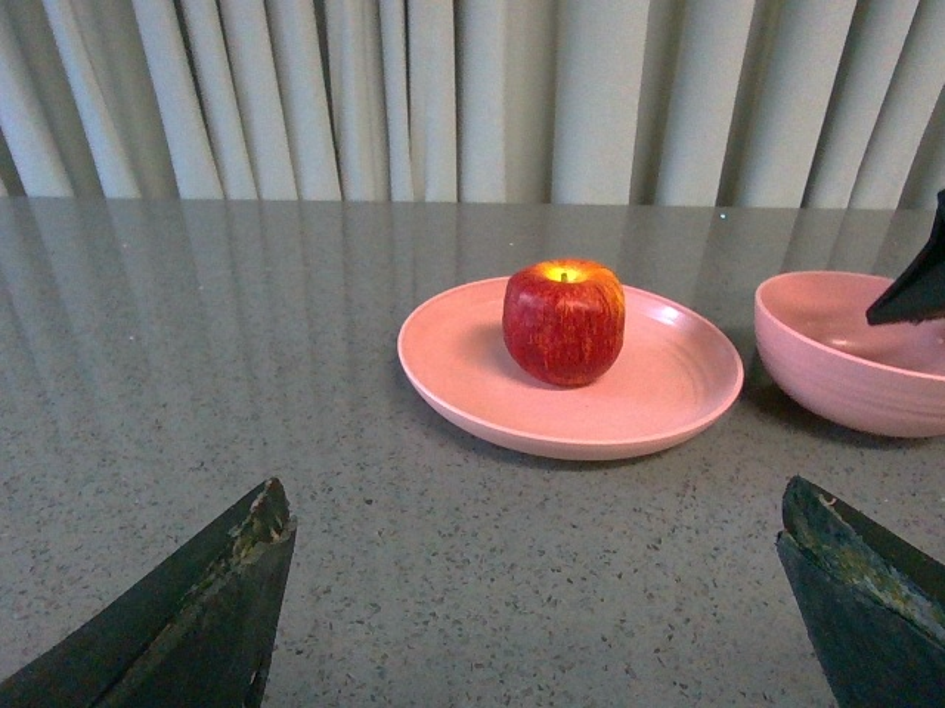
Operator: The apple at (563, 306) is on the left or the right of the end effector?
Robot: right
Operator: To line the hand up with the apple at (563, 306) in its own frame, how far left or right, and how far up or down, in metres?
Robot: 0.039 to the right; 0.059 down
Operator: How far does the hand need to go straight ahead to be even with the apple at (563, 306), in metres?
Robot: 0.204
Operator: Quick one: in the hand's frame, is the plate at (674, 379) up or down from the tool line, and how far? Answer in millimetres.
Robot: 114 down
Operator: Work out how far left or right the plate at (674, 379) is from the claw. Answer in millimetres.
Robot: 111 to the right
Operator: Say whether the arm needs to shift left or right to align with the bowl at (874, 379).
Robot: right
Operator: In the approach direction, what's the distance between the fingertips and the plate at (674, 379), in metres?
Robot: 0.219
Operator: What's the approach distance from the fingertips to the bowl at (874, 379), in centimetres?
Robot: 15.2
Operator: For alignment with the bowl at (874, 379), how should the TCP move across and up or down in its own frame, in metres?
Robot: 0.177 to the right; 0.072 down
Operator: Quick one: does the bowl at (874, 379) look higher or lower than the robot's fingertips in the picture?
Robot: higher
